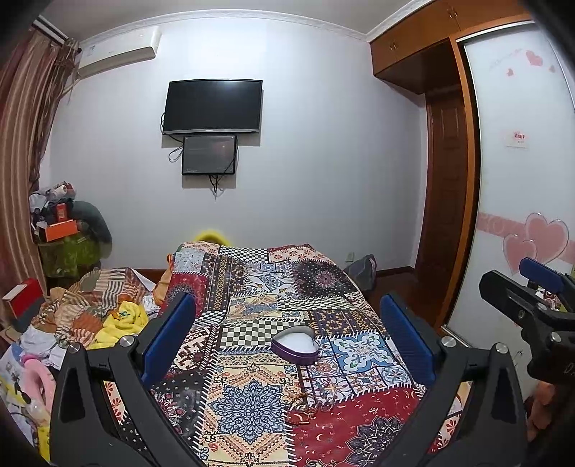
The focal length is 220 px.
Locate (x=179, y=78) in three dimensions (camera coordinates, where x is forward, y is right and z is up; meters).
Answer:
(1.262, -0.852, 1.201)

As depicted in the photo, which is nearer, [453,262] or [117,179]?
[117,179]

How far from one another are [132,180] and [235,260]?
1166mm

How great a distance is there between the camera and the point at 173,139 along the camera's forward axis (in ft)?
4.560

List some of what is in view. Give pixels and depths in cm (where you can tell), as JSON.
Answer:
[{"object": "yellow cloth", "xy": [122, 320], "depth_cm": 50.9}, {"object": "patterned bedspread", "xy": [252, 287], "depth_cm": 78.2}, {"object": "TV", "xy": [213, 106], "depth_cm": 134.5}, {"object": "purple heart-shaped box", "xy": [295, 345], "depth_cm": 41.7}, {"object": "cluttered stand", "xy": [68, 237]}]

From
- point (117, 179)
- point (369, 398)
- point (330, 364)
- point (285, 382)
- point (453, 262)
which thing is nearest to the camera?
point (369, 398)

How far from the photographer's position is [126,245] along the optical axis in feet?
4.783

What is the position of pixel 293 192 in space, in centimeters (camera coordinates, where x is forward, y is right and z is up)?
(172.4, 4.1, 30.8)

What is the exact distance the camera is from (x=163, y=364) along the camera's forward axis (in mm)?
67

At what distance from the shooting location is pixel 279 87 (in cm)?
148.1

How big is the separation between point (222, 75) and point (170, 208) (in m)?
1.116

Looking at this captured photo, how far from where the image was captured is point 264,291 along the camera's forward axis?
77.0 centimetres

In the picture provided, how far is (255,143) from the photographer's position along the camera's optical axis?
1.555 metres

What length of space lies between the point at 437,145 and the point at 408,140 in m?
0.328

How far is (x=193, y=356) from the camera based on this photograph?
377 mm

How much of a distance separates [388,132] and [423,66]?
773 millimetres

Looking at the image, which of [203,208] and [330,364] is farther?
[203,208]

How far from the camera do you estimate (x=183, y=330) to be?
89mm
